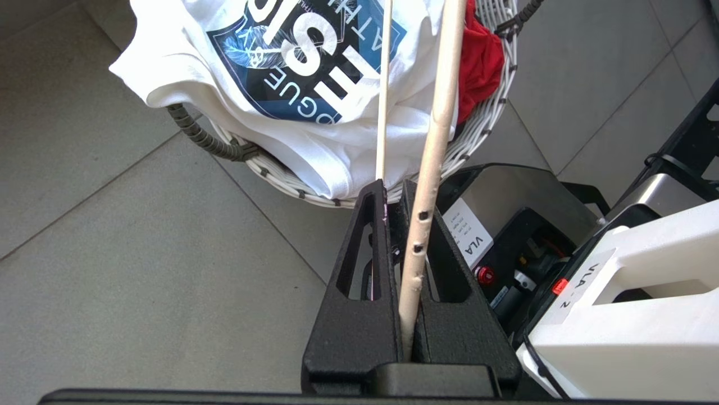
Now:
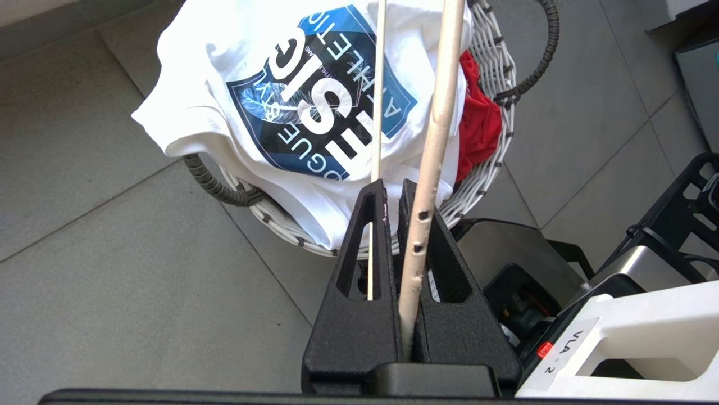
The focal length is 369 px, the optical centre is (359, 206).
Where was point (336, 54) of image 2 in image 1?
out of view
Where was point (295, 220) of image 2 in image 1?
[294, 173]
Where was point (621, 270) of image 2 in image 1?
[639, 200]
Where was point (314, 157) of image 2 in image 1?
[304, 101]
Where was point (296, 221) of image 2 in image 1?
[295, 175]
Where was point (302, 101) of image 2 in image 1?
[285, 41]
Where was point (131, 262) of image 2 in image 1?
[146, 236]
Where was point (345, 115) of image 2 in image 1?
[331, 52]
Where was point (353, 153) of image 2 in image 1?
[343, 93]
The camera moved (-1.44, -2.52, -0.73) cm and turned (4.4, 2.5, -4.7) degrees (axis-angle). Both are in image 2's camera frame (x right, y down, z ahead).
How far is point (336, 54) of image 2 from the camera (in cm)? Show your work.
Match in image 1: out of view, so can't triangulate
Depth by eye ≈ 28.7 cm
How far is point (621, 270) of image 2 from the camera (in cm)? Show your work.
Match in image 1: (639, 200)
Lens distortion: small
Without the rotation = (639, 200) rotated by (-4.4, -2.5, 4.7) degrees = (614, 250)
Shift in y = 250 - 270 = -20 px
Pixels from centre = 250 - 206 = 44 px
Depth = (focal length · move down - pixels from centre · move ahead) / shift = (369 · (-2.52) - 44 · (-0.73)) / (-20) = (-929.88 - (-32.12)) / (-20) = -897.76 / (-20) = 44.9 cm
